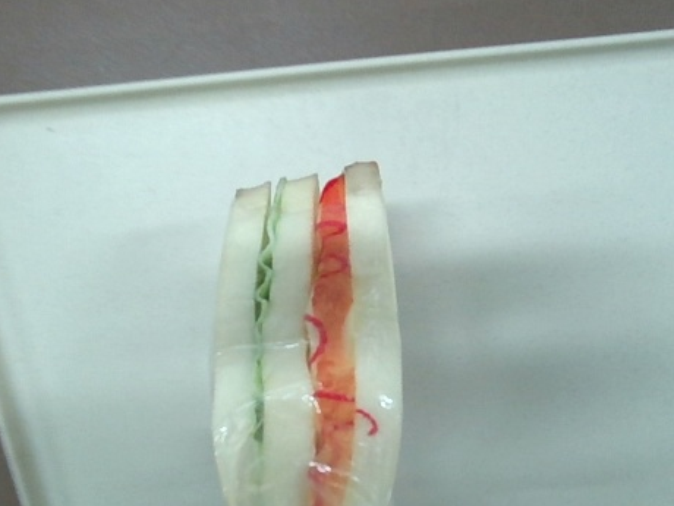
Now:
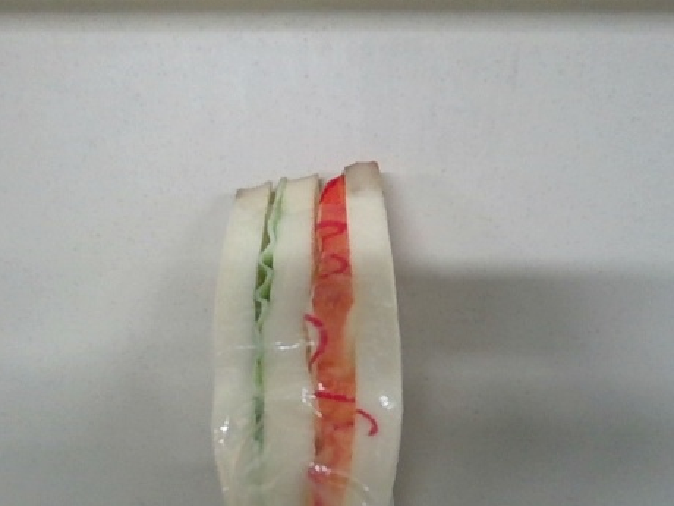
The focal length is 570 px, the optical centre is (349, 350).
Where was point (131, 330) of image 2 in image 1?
[193, 328]
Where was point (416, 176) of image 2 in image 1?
[396, 189]
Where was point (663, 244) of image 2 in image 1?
[578, 218]
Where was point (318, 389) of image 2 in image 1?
moved
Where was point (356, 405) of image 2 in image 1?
moved
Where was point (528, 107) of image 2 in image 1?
[470, 132]
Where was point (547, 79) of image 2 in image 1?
[481, 111]
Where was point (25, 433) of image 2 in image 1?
[116, 419]
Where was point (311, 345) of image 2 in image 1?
moved
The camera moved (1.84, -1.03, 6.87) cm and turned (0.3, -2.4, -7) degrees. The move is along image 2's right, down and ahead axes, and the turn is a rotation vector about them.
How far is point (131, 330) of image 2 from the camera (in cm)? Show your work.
Same point in image 1: (193, 328)
Lens distortion: small
With the camera's turn undone = (193, 328) rotated by (-0.3, 2.4, 7) degrees = (222, 314)
Disparity in x = 222 - 131 = 91 px
Pixels from centre = 222 - 349 = -127 px
Depth = (focal length * move right - pixels from centre * move ahead) / disparity = (570 * 1.84 - (-127) * 6.87) / 91 = (1048.8 - (-872.49)) / 91 = 1921.29 / 91 = 21.1 cm
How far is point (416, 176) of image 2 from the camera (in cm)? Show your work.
Same point in image 1: (396, 189)
Lens distortion: small
With the camera's turn undone = (396, 189) rotated by (-0.3, 2.4, 7) degrees = (439, 200)
Disparity in y = 200 - 176 = 24 px
Pixels from centre = 200 - 350 = -150 px
Depth = (focal length * move down - pixels from centre * move ahead) / disparity = (570 * (-1.03) - (-150) * 6.87) / 24 = (-587.1 - (-1030.5)) / 24 = 443.4 / 24 = 18.5 cm
